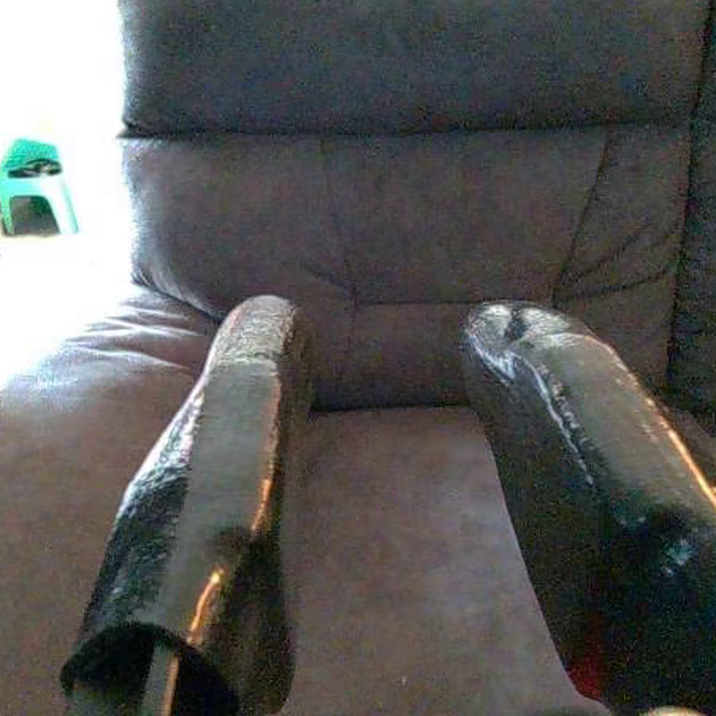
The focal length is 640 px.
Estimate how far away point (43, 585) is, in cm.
40.4
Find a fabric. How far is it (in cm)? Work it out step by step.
Pixel: (262, 43)
Endpoints: (125, 45), (700, 45)
Apparent size = 700 - 125 = 575 px
True size: about 62.6 cm
Distance from the camera = focal length * true size / apparent size = 640 * 62.6 / 575 = 69.7 cm
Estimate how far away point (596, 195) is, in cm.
70.9
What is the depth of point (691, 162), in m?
0.71
